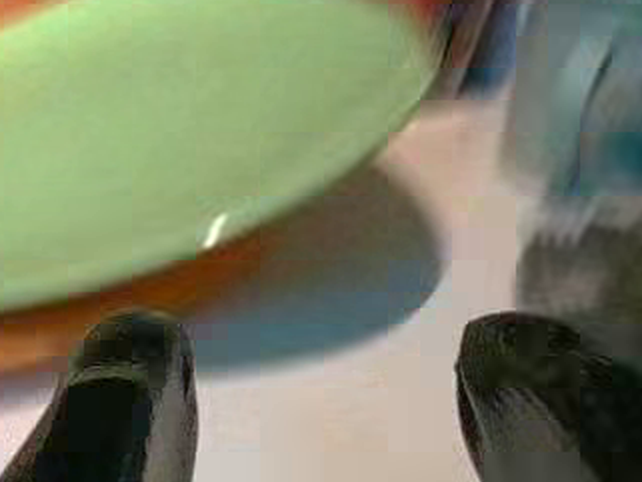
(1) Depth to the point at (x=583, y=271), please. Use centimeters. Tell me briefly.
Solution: Maybe 25.9 cm.
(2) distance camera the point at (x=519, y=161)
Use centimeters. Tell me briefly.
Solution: Roughly 33.2 cm.
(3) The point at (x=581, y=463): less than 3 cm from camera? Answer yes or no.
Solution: no
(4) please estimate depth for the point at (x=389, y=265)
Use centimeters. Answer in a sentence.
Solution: It's about 25.6 cm away.
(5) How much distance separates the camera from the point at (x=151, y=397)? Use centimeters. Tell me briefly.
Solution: Approximately 7.4 cm.
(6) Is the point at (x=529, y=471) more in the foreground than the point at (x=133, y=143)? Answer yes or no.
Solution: yes
